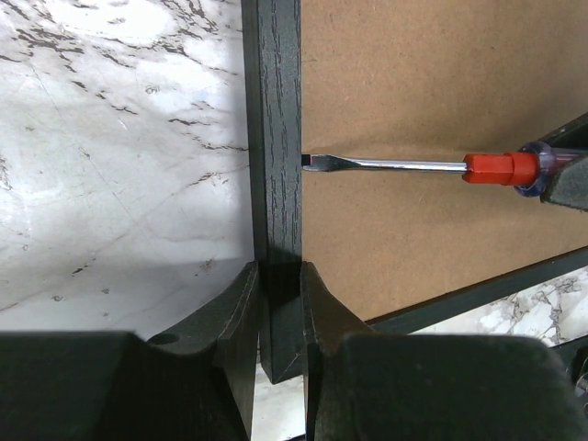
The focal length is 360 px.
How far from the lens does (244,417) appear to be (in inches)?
2.59

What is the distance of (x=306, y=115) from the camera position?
5.17 inches

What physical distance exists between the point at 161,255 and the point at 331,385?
0.115m

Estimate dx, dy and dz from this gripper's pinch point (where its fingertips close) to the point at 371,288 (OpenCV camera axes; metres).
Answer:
(0.043, 0.012, 0.026)

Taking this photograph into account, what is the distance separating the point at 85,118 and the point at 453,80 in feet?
0.474

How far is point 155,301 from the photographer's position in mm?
138

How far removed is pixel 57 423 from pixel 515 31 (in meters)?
0.209

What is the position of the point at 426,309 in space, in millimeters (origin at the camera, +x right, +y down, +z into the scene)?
(70, 46, 195)

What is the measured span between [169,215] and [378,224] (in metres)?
0.089

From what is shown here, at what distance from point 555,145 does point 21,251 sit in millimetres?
190

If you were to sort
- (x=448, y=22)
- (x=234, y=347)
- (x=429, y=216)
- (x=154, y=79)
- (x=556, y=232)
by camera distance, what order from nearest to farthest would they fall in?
(x=234, y=347) < (x=154, y=79) < (x=448, y=22) < (x=429, y=216) < (x=556, y=232)

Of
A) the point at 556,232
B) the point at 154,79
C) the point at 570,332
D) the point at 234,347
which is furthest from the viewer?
the point at 570,332

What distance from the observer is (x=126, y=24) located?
106mm

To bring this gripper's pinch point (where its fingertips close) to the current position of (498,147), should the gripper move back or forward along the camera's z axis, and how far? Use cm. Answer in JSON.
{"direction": "forward", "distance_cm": 3.5}

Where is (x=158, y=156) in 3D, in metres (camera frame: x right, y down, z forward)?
(-0.047, -0.023, 0.122)

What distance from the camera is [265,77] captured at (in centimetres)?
11.7

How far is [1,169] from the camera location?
0.340ft

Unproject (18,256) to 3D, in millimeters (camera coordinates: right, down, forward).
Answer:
(-88, 10, 112)

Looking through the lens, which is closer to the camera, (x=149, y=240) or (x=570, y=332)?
(x=149, y=240)

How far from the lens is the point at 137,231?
4.98 inches

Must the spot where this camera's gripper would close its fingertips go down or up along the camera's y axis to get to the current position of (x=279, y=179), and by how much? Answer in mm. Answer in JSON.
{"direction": "up", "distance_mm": 35}

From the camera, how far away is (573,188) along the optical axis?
123 millimetres

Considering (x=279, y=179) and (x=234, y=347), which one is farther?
(x=279, y=179)

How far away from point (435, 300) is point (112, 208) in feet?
0.543

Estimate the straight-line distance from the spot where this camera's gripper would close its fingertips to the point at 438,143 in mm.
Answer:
92

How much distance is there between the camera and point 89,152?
112 mm

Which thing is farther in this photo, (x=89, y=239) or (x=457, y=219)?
(x=457, y=219)
